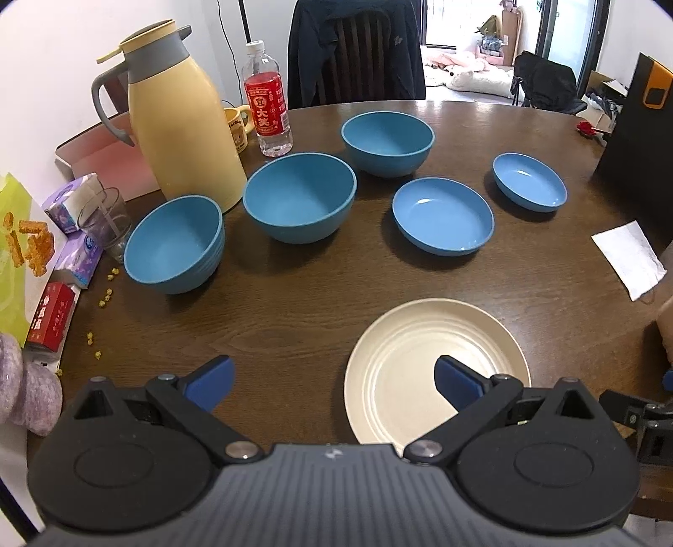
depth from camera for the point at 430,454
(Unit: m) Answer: 0.058 metres or so.
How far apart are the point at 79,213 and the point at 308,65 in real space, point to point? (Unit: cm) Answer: About 101.7 centimetres, straight-line.
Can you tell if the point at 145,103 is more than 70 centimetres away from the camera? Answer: No
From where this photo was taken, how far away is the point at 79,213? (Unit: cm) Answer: Its depth is about 37.9 centimetres.
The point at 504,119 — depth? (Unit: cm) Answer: 61.2 centimetres from the camera.
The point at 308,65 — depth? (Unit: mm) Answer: About 1009 millimetres from the camera.
